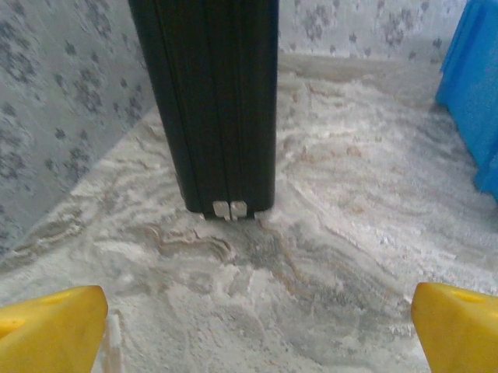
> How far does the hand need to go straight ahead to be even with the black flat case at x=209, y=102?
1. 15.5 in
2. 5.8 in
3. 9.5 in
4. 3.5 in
4
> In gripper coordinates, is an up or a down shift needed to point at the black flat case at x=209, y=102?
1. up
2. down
1
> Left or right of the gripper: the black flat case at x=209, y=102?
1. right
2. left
2
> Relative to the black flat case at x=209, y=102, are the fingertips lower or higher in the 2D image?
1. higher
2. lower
2
